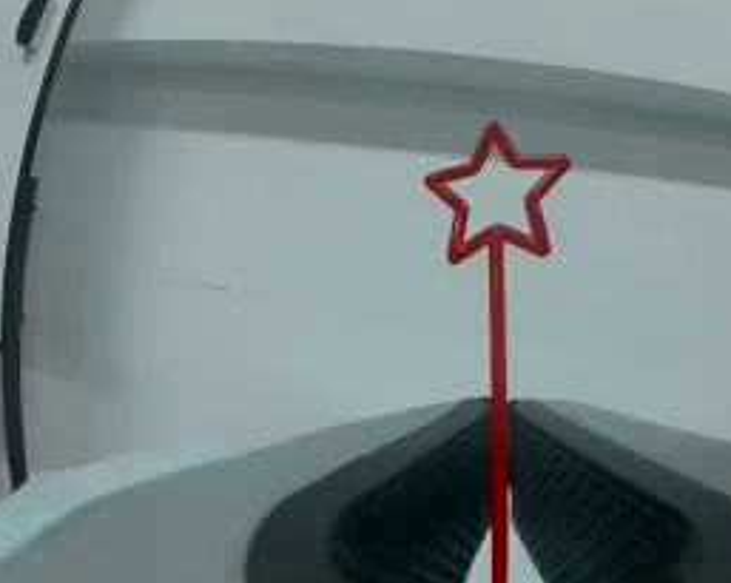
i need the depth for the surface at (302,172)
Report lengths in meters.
roughly 0.935 m
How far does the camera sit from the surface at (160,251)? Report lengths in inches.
roughly 40.5 in
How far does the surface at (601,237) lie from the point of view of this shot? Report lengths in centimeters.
roughly 79.3 cm
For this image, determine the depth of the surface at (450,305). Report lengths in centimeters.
roughly 87.9 cm
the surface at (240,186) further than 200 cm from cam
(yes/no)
no
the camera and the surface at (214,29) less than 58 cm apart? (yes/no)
no
